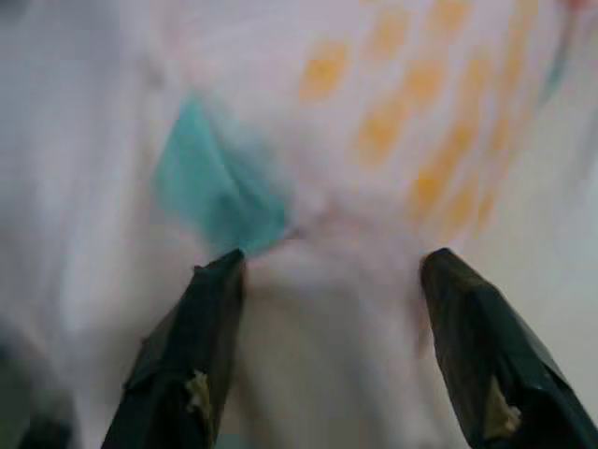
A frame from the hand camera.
the surface at (520, 346) or the surface at (420, 278) farther away: the surface at (420, 278)
camera range to the surface at (163, 332): 0.073 m
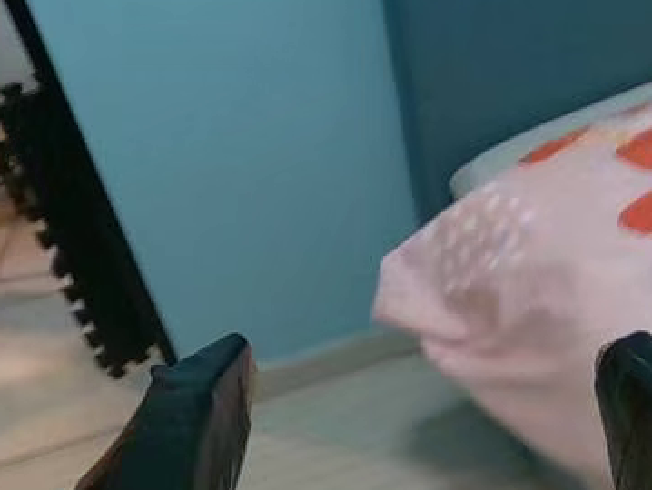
the surface at (59, 269) or the surface at (513, 345) farther away: the surface at (59, 269)
camera range to the surface at (553, 209): 0.578 m
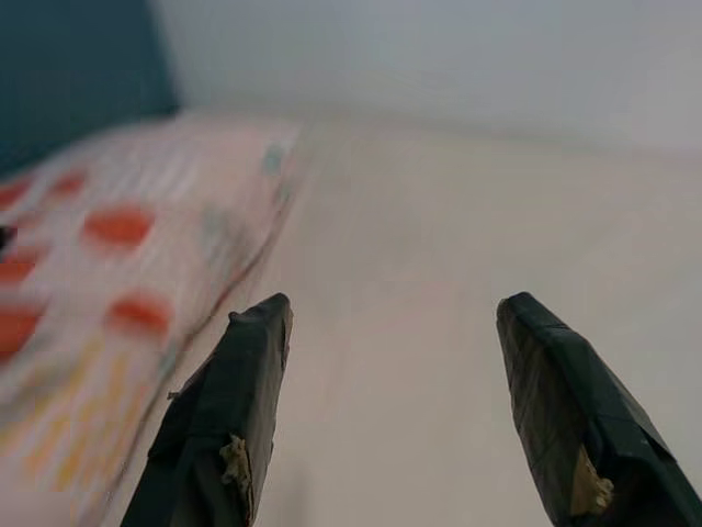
the surface at (86, 318) or the surface at (230, 213) farther away: the surface at (230, 213)
camera range to the surface at (192, 155): 0.550 m
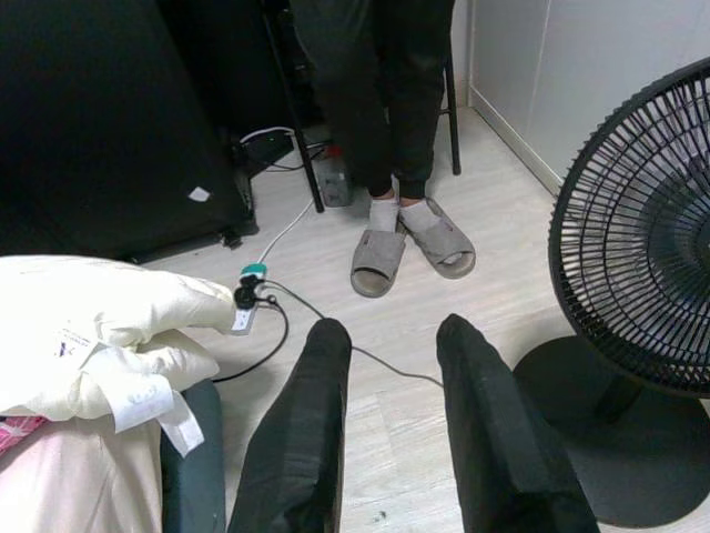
the surface at (394, 187) or the surface at (602, 147) farther away: the surface at (394, 187)
camera range to the surface at (31, 281): 0.438 m
